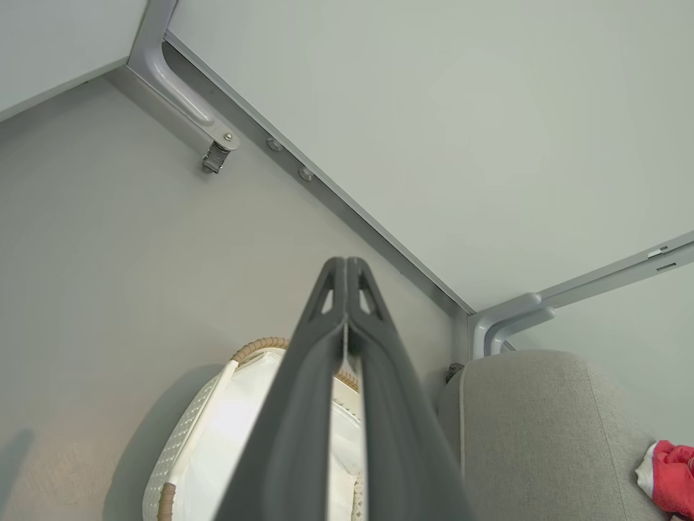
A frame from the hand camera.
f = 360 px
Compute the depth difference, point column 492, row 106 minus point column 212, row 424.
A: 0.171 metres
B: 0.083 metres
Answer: A: 0.171 metres
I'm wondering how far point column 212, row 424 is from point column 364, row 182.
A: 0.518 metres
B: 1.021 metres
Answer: A: 0.518 metres
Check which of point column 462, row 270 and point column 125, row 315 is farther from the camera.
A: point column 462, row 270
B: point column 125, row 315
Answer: A: point column 462, row 270
